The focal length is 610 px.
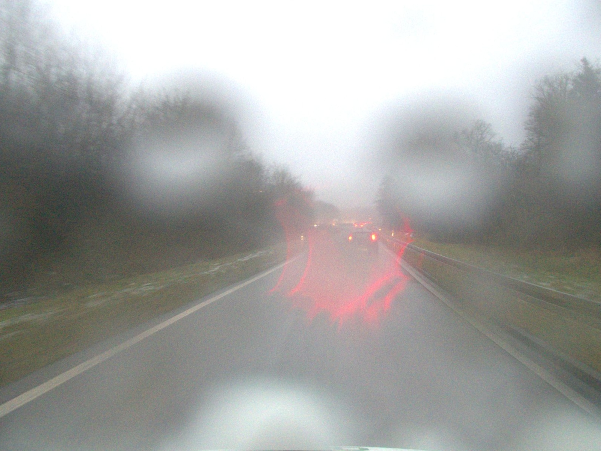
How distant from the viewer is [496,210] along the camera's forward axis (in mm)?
53967

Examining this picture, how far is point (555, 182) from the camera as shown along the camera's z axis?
28564 millimetres

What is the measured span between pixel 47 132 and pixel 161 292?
9.88m

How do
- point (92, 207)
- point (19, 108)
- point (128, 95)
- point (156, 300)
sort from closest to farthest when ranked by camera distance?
point (156, 300), point (19, 108), point (92, 207), point (128, 95)

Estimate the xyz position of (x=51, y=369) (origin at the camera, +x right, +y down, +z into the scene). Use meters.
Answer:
(-2.77, 1.53, 6.71)

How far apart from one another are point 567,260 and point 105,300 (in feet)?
82.4

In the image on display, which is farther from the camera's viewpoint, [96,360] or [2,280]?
[2,280]

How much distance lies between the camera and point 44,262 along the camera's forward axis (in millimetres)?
19780

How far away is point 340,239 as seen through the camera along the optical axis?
2980 centimetres

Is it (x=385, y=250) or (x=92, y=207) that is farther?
(x=385, y=250)

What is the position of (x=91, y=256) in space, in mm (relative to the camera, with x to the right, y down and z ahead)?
(-7602, 1058, 21920)

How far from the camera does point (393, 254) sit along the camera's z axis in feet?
97.2

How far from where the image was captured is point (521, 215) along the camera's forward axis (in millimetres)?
47646

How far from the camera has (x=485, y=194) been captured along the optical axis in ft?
181

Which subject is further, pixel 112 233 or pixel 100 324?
pixel 112 233

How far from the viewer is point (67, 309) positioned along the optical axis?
11.3 m

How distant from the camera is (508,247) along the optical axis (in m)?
46.8

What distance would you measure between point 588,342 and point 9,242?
16280 millimetres

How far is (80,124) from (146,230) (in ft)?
30.6

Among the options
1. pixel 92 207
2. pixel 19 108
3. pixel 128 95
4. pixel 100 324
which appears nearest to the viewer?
pixel 100 324

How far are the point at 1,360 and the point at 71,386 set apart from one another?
1544mm

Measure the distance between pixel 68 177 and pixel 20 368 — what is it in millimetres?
16260

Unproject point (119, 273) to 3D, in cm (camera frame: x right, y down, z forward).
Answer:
(-717, 180, 2388)
